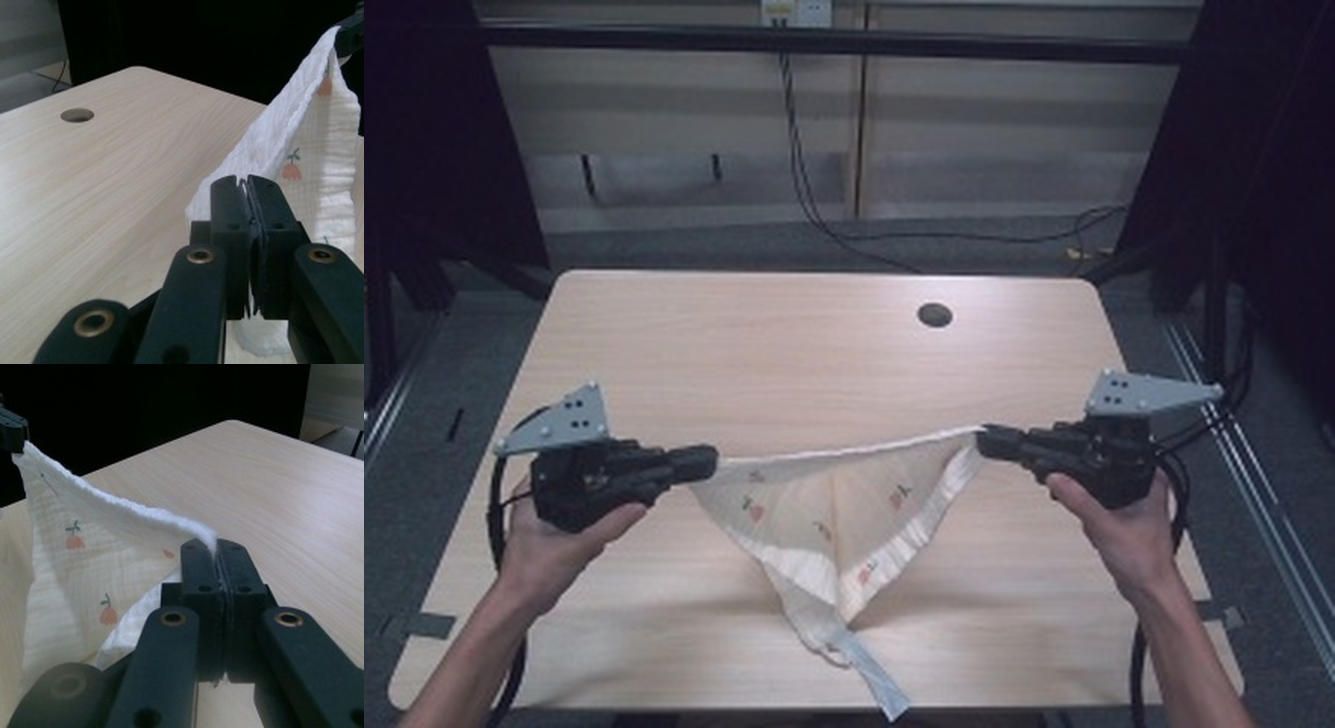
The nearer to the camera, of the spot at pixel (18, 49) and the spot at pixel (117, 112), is the spot at pixel (117, 112).
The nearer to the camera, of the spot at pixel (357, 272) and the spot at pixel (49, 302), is the spot at pixel (357, 272).
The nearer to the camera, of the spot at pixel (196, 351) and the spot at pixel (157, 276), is the spot at pixel (196, 351).
